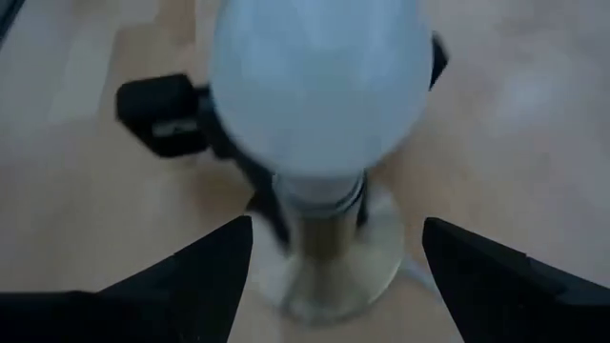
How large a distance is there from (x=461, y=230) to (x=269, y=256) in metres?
0.125

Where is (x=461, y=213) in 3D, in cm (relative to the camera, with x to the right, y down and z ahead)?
(10.1, 2.6, 20.1)

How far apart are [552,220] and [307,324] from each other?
16.6cm

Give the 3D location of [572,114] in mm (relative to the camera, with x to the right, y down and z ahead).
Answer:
(209, -46, 241)

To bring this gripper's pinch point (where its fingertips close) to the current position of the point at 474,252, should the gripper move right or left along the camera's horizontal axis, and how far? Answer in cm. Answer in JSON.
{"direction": "right", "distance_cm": 3.2}

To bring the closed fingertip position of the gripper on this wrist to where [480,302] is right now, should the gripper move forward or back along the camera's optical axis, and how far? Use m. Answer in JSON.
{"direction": "back", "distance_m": 0.033}

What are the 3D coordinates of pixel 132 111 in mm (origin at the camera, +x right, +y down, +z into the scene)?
(-91, -32, 162)

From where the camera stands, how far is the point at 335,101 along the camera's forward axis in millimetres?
66

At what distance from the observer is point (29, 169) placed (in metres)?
0.237

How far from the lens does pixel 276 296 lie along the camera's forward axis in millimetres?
179

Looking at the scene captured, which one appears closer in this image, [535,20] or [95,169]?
[95,169]

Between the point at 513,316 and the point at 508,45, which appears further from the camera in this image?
the point at 508,45

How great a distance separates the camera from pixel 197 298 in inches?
2.59

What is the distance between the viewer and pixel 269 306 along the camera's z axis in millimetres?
176

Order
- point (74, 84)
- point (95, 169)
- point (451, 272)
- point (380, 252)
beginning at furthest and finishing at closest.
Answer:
point (74, 84)
point (95, 169)
point (380, 252)
point (451, 272)

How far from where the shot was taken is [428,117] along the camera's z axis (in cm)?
24.6

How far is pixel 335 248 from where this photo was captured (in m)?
0.167

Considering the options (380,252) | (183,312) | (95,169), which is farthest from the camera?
(95,169)

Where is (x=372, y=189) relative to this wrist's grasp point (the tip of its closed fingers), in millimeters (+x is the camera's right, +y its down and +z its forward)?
(35, -8, 103)

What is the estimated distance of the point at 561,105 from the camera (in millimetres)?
247

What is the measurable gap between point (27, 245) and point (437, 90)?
32.2 cm

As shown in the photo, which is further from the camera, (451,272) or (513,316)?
(451,272)

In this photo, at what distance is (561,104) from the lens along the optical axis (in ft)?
0.810

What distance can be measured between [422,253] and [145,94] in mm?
182

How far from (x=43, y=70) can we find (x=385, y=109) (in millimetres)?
372

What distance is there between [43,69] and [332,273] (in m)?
0.341

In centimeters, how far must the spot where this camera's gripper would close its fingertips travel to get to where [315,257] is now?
7.5
